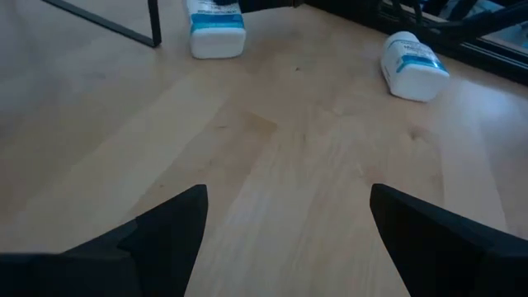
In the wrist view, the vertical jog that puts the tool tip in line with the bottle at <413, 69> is 4 centimetres up.
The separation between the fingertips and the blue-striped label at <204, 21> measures 20 centimetres.
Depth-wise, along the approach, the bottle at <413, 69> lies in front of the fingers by 18 centimetres.
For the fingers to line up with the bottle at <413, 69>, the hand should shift 14 centimetres to the right.
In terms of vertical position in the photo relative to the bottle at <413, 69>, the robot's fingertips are further down.
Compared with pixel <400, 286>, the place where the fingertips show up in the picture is higher.
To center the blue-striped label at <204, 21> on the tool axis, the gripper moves 7 centimetres to the left and 8 centimetres up.
